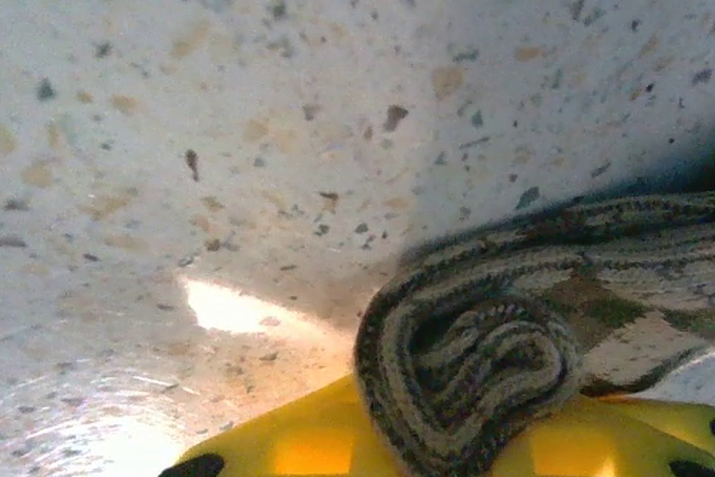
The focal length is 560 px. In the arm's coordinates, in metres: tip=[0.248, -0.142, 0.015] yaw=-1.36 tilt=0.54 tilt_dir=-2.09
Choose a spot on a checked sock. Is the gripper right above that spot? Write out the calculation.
Checked sock: pixel (550, 316)
Spot straight below the gripper: (421, 349)
Offset right in the picture: about 0.016 m
Offset up in the picture: about 0.018 m
Picture right, in the arm's axes = (cos(yaw), sin(yaw)) = (cos(-1.36), sin(-1.36)) = (0.209, -0.978)
Picture up, in the arm's axes = (-sin(yaw), cos(yaw)) = (0.978, 0.209)
Move = offset right * picture right + offset up * picture up = 0.016 * (0.209, -0.978) + 0.018 * (0.978, 0.209) = (0.021, -0.012) m
Goal = tip + move = (0.248, -0.142) + (0.021, -0.012) = (0.269, -0.154) m
Length of the move = sqrt(0.021^2 + (-0.012)^2) = 0.024 m
Lined up (within 0.02 m)? 0.024 >= 0.02, so no
